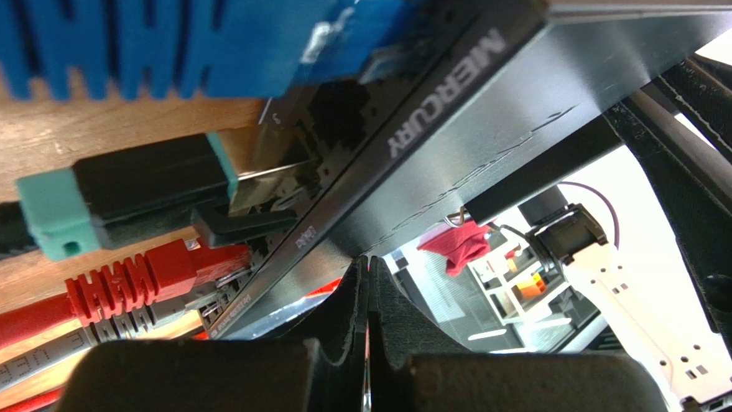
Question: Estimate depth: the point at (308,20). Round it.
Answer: approx. 5 cm

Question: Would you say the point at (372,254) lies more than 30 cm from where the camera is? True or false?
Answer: false

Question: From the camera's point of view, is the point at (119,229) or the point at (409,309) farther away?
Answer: the point at (409,309)

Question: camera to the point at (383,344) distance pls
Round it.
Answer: approx. 7 cm

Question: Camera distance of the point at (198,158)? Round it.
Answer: approx. 8 cm

